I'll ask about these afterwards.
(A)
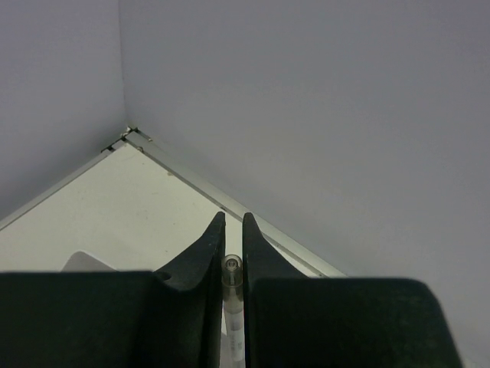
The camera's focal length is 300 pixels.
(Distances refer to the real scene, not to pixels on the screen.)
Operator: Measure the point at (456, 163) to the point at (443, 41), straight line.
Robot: 10.8 cm.
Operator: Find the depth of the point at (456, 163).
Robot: 26.7 cm.
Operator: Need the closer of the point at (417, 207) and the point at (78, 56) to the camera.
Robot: The point at (417, 207).
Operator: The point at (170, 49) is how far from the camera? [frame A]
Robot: 35.8 cm.
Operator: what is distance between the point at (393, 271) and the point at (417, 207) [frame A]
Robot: 12.1 cm.
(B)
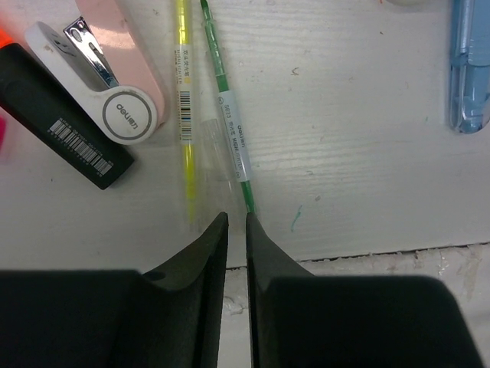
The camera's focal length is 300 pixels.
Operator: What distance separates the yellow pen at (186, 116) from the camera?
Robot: 15.2 cm.
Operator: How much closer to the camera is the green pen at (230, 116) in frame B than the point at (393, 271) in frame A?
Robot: 23.6 cm.
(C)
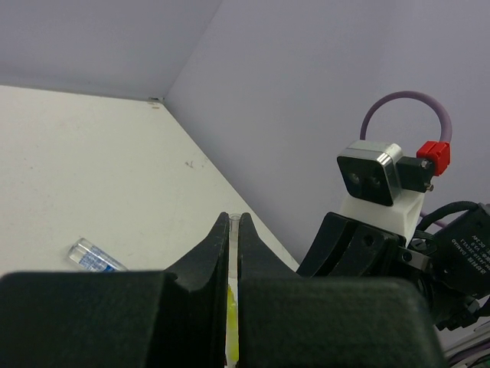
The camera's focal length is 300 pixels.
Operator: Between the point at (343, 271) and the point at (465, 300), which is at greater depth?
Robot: The point at (465, 300).
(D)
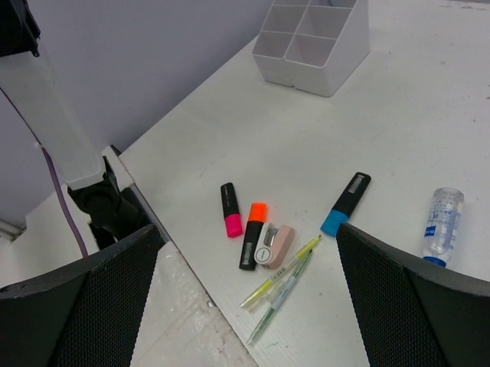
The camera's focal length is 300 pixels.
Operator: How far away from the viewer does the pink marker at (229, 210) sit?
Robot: 48.7 cm.
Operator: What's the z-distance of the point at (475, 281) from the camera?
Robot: 7.8 cm.
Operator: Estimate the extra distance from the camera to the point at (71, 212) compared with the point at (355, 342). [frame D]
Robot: 34.8 cm.
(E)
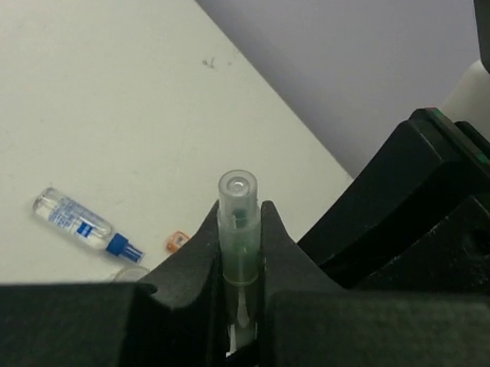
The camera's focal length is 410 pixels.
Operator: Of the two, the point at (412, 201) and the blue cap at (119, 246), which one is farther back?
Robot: The blue cap at (119, 246).
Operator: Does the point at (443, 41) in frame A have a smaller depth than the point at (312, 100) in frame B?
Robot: Nope.
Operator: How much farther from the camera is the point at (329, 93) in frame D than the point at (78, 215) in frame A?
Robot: 16.2 cm.
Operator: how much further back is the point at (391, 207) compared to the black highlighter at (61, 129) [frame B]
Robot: 4.6 cm.
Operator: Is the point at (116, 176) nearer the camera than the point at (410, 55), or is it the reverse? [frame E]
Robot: The point at (116, 176).
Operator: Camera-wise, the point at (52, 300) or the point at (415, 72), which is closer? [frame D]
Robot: The point at (52, 300).
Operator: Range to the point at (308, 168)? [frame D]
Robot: 49.3 cm.
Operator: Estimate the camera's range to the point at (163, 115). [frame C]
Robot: 89.0 cm.
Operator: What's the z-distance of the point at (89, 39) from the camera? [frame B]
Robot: 12.7 cm.
